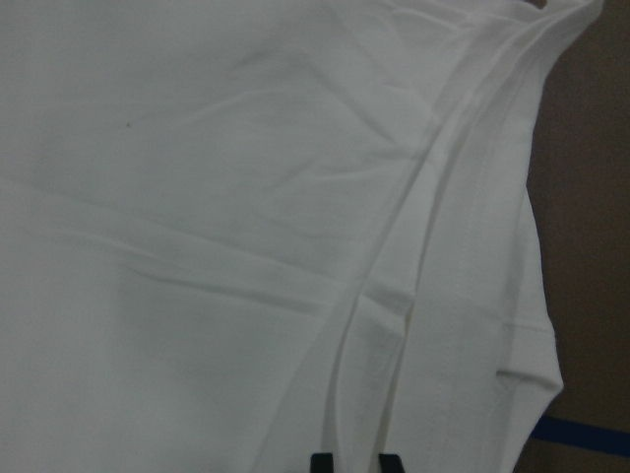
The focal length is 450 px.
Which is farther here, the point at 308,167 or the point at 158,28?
the point at 158,28

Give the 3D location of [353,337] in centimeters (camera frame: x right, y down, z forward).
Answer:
(1.6, 4.4, 19.4)

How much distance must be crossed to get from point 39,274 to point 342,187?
14.6 centimetres

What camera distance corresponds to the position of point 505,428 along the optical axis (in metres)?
0.19

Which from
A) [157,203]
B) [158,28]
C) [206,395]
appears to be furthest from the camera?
[158,28]

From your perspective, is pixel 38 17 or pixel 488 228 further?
pixel 38 17

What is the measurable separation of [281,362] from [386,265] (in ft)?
0.21

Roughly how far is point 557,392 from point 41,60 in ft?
0.98

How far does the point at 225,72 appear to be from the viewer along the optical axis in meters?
0.23

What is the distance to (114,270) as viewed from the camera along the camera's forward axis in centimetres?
21.0

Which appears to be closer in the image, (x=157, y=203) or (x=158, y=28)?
(x=157, y=203)

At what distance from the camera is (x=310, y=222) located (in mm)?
215

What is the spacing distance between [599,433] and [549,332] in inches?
1.79

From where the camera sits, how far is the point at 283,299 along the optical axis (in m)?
0.20

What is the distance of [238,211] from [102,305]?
75 mm

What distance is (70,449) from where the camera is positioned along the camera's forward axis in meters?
0.19

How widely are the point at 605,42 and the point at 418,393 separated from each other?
0.661 feet

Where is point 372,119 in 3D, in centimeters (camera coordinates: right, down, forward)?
(2.8, -5.7, 22.7)

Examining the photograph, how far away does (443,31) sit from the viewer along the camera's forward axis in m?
0.24

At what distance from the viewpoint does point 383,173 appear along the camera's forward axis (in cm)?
22.0

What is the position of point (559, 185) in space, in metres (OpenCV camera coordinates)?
(0.116, -0.023, 0.217)

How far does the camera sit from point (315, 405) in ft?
0.62

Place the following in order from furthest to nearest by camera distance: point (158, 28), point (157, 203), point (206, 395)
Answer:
point (158, 28) > point (157, 203) > point (206, 395)
